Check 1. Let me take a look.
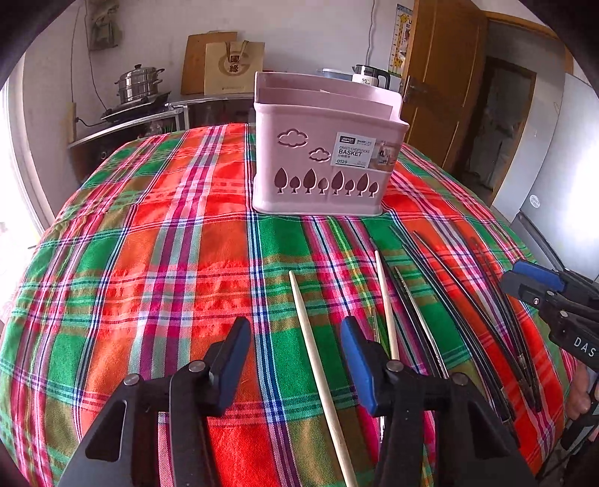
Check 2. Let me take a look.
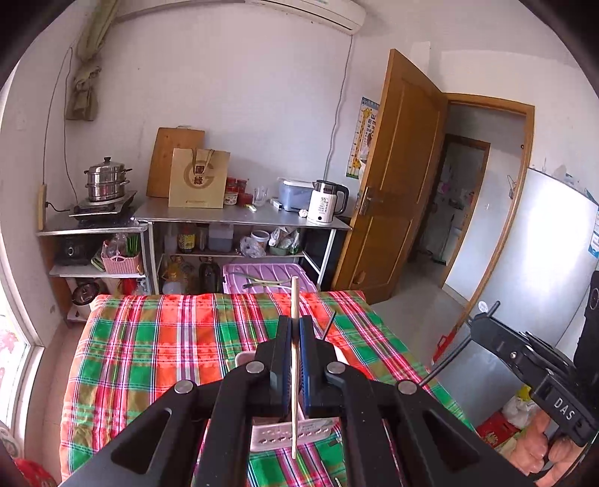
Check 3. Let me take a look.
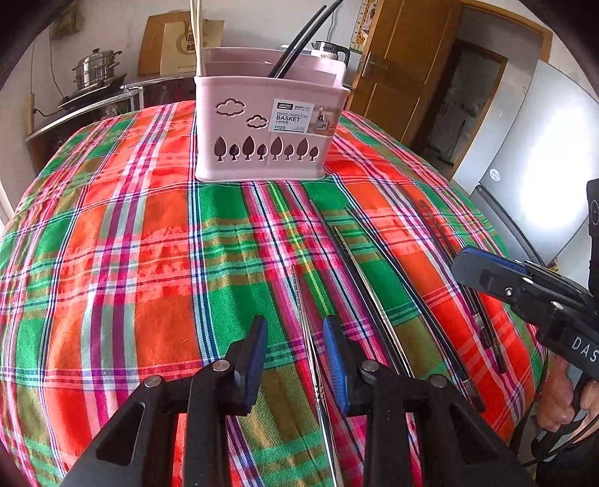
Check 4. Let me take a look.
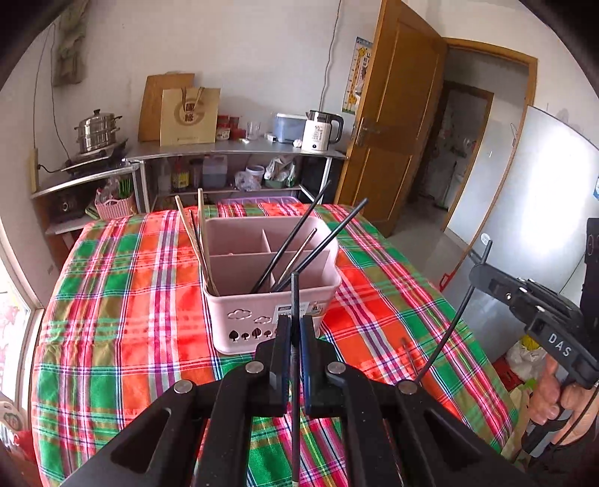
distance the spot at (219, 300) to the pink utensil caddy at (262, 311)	2 inches.
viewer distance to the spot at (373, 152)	51 inches.
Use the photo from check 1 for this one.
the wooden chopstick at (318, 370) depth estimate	5 inches.
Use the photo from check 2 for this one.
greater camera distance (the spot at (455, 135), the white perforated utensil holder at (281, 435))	The spot at (455, 135).
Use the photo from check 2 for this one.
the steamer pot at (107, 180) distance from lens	32 inches.
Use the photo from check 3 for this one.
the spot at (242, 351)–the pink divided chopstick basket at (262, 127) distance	7 inches.
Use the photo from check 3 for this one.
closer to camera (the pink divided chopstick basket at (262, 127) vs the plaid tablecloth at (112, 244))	The plaid tablecloth.
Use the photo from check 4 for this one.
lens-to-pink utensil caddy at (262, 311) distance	9 inches.
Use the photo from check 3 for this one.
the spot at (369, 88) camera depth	41 inches.
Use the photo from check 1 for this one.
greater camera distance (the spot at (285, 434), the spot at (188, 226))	The spot at (188, 226).
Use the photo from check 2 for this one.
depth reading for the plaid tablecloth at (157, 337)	16 inches.
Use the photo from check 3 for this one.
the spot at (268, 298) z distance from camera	6 inches.
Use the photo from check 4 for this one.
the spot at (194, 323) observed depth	11 inches.
